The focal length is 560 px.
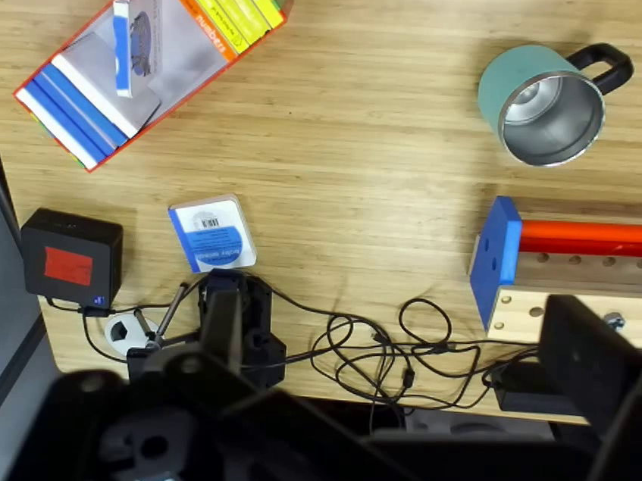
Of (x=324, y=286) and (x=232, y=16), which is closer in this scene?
(x=232, y=16)

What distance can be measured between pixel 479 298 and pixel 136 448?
24.96 inches

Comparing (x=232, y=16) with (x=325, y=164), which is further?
(x=325, y=164)

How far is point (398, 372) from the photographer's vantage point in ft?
2.857

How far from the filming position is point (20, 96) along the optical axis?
555 millimetres

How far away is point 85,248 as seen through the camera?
711 millimetres

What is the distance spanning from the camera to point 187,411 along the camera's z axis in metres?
0.106

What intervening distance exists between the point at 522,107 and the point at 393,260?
24.9 centimetres

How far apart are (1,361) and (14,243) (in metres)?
0.321

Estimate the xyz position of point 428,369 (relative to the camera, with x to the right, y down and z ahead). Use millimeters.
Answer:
(164, 198, 863)

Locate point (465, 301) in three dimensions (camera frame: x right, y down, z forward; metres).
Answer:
(0.200, 0.085, 0.788)

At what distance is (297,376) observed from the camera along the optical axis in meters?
0.891

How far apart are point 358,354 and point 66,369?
0.492 meters

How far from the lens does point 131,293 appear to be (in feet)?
2.668

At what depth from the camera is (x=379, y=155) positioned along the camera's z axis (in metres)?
0.672

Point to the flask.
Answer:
(537,100)

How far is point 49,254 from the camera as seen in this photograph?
28.34 inches

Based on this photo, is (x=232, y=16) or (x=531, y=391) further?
(x=531, y=391)
